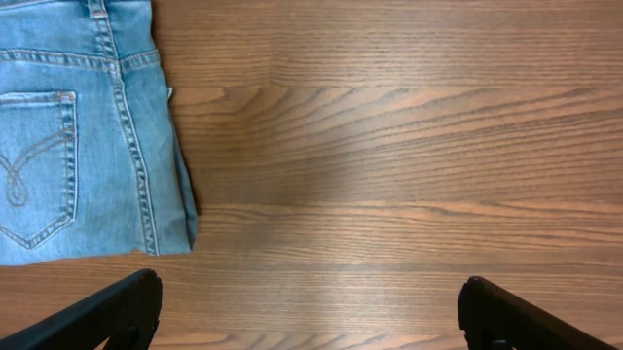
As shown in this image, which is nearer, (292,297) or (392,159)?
(392,159)

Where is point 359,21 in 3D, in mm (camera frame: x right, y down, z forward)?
(46, -150, 307)

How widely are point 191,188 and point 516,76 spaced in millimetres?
355

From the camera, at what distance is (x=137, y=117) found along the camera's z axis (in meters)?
0.284

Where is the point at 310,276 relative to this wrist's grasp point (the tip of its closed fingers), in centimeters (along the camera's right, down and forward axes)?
(-0.2, 8.1, 26.3)

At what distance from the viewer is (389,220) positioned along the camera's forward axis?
0.345 m

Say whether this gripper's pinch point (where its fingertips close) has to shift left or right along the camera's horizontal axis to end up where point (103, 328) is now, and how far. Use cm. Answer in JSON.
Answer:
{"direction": "left", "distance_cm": 4.6}

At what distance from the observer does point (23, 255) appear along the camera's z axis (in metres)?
0.306

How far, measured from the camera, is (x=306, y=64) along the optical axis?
1.033 feet

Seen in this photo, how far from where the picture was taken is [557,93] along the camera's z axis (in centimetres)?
31.7

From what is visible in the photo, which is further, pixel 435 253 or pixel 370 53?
pixel 435 253

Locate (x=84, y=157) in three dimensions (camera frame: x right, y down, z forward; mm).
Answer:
(-207, -16, 285)

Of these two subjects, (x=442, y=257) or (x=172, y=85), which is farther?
(x=442, y=257)

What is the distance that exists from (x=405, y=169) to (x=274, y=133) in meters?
0.143

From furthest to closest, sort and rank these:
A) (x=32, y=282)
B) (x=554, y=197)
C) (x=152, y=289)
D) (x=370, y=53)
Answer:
(x=32, y=282) > (x=554, y=197) > (x=370, y=53) > (x=152, y=289)

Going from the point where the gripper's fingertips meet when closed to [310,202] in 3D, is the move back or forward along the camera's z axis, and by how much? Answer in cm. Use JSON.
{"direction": "forward", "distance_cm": 24.7}

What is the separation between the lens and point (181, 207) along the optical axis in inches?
12.03

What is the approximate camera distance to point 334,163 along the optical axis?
1.094ft

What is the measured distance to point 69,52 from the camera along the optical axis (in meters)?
0.267

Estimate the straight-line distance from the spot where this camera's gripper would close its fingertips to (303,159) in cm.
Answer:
24.3

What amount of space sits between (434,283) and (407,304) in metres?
0.040

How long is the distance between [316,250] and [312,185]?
7.4 centimetres

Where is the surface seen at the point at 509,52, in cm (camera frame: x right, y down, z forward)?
(19.5, -12.2, 31.0)

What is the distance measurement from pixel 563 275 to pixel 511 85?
0.738 ft

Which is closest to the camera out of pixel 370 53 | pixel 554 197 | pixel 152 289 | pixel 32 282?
pixel 152 289

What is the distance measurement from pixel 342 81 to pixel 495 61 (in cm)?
15.4

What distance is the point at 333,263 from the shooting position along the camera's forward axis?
355 mm
